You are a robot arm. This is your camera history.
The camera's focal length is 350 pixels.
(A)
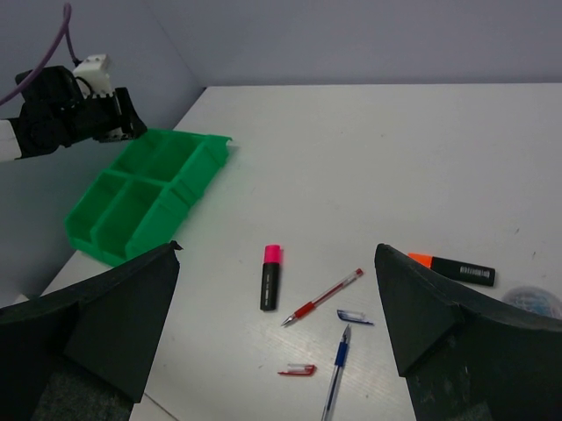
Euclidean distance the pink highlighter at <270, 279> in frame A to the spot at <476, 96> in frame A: 47.7 centimetres
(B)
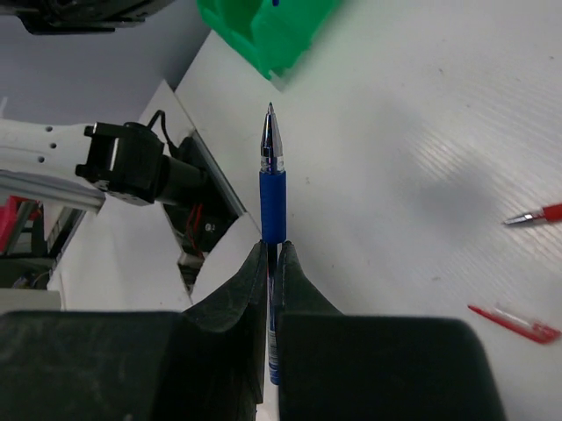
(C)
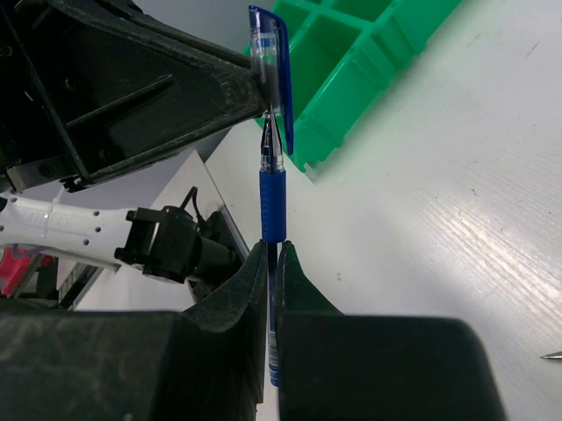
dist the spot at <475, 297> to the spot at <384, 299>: 8.2 centimetres
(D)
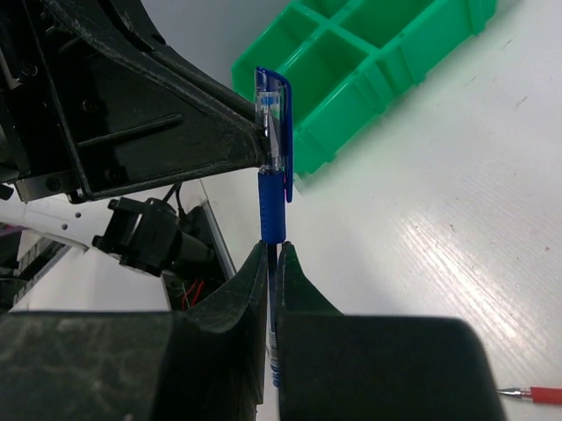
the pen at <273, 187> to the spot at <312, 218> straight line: 30.9 centimetres
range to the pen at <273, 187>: 12.9 centimetres
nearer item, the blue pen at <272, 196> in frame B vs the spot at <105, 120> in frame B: the blue pen at <272, 196> in frame B
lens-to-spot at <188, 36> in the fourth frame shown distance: 57.0 centimetres
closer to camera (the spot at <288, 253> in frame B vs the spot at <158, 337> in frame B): the spot at <158, 337> in frame B
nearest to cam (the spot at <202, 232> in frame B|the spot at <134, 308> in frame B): the spot at <202, 232> in frame B
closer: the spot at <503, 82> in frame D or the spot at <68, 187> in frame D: the spot at <68, 187> in frame D
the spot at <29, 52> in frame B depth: 53.7 centimetres
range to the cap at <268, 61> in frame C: 11.6 centimetres
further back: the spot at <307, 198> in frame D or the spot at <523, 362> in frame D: the spot at <307, 198> in frame D
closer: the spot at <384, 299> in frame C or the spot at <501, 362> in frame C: the spot at <501, 362> in frame C
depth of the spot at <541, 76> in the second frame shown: 24.4 centimetres
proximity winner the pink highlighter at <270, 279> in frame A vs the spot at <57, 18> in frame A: the pink highlighter at <270, 279> in frame A
